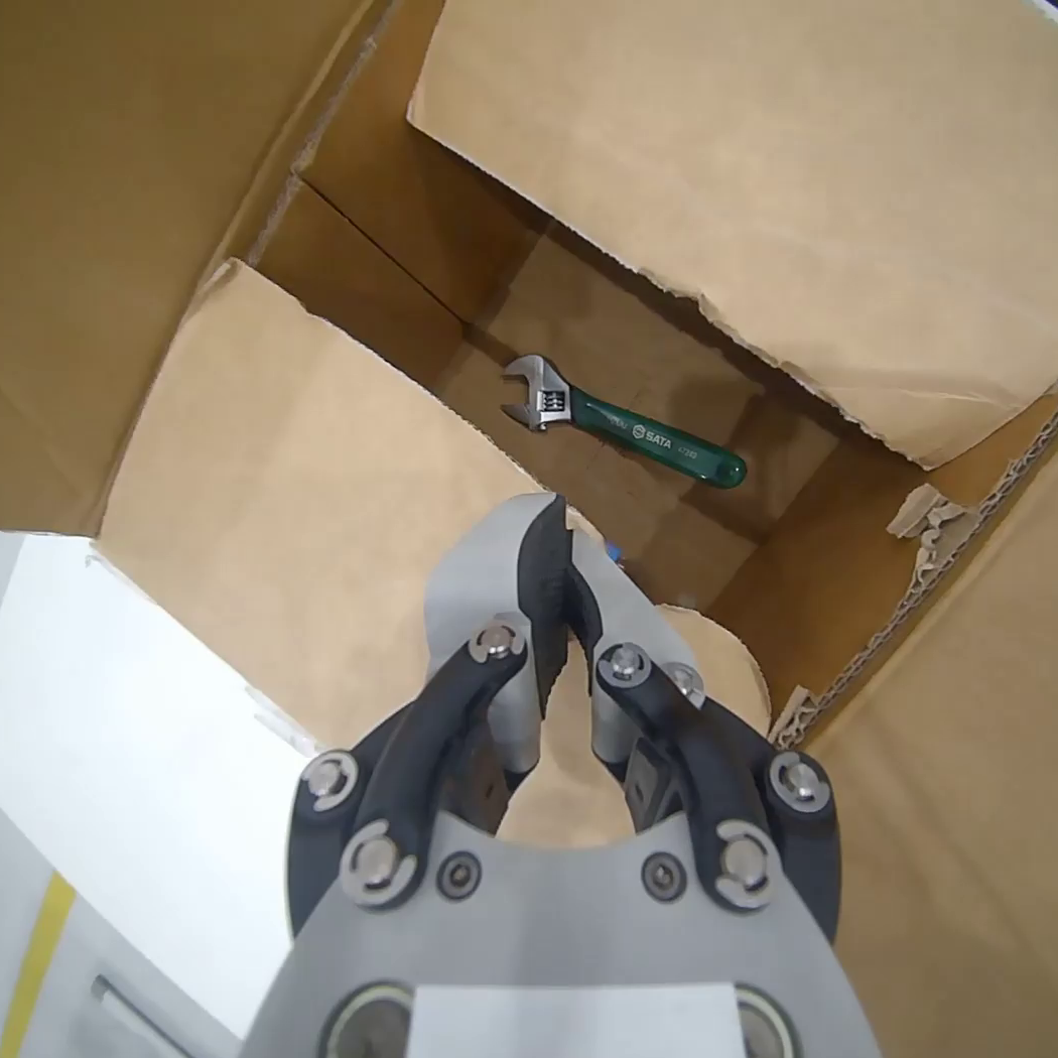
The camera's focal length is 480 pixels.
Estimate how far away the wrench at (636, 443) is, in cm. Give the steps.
Physical size ~ 15.4 cm
Edges: (503, 375), (725, 488)
Size in pixels = sqrt((725 - 503)**2 + (488 - 375)**2) = 249 px
Depth = focal length * physical size / size in pixels = 480 * 15.4 / 249 = 29.7 cm
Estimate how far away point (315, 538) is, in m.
0.154
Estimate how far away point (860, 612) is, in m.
0.151
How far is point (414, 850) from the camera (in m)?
0.061
